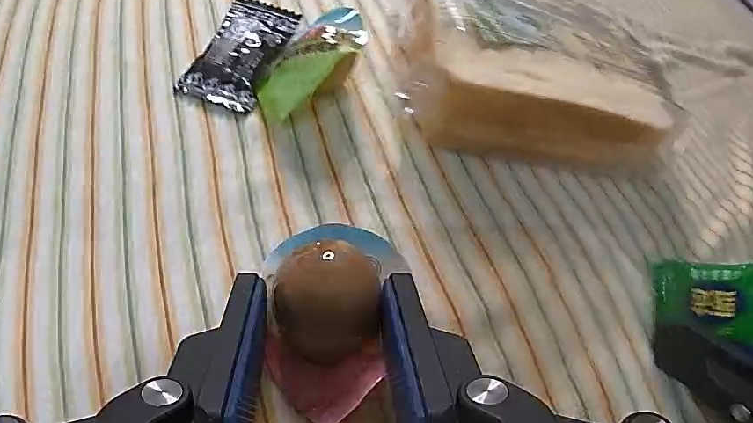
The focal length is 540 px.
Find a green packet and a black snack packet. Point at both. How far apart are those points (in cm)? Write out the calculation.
Green packet: at (317, 59), depth ~ 17.3 cm
Black snack packet: at (253, 32), depth ~ 19.2 cm
Gap in the image plane ~ 2.7 cm
Depth gap = 19.2 - 17.3 = 1.9 cm
Total distance = sqrt(gap in the image plane**2 + depth gap**2) = sqrt(2.7**2 + 1.9**2) = 3.3 cm
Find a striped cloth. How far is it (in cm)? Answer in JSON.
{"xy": [24, 222], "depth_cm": 13.4}
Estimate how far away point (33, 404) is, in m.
0.10
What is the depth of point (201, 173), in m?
0.16
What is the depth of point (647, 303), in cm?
15.0
